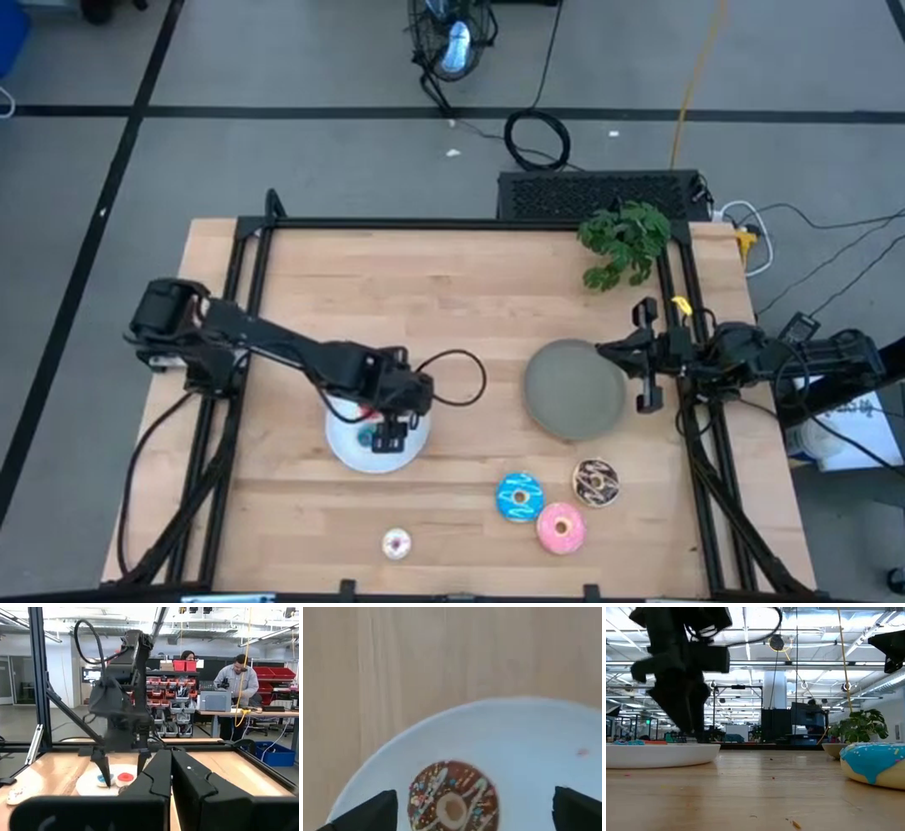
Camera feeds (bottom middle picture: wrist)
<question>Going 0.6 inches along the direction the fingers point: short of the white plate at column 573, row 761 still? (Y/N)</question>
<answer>Y</answer>
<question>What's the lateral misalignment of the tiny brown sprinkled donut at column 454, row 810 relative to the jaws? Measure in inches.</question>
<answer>left by 0.3 inches</answer>
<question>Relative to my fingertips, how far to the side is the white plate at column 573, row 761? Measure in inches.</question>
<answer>right by 2.2 inches</answer>
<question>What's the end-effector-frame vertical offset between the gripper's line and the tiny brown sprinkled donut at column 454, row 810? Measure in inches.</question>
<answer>down by 0.5 inches</answer>
